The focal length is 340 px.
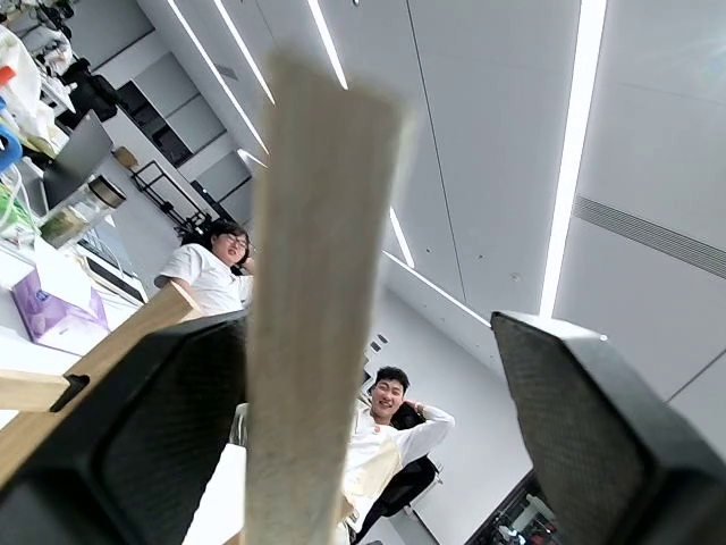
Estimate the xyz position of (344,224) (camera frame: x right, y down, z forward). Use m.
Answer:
(-0.005, -0.014, 0.063)

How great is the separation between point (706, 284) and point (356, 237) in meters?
2.619

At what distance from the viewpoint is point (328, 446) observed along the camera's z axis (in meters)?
0.080

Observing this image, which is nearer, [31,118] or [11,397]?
[11,397]

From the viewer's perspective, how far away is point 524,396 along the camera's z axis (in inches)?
3.10

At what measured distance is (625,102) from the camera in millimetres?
1590

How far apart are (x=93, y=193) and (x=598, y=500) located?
2.819 ft

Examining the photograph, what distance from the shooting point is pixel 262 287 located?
0.066m

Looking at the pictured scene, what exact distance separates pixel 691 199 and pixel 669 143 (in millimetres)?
309

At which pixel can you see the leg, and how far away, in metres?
(323, 285), 0.066 metres

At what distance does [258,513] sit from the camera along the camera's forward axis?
0.084 m

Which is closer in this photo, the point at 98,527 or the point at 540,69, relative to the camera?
the point at 98,527

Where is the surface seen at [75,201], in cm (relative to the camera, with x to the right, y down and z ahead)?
(-56.0, -18.2, 65.2)

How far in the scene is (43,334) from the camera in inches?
18.06

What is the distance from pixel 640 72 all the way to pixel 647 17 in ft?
0.683

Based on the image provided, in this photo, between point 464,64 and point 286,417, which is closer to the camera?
point 286,417

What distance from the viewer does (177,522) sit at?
0.204 ft

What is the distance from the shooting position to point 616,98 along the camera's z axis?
160.7 cm
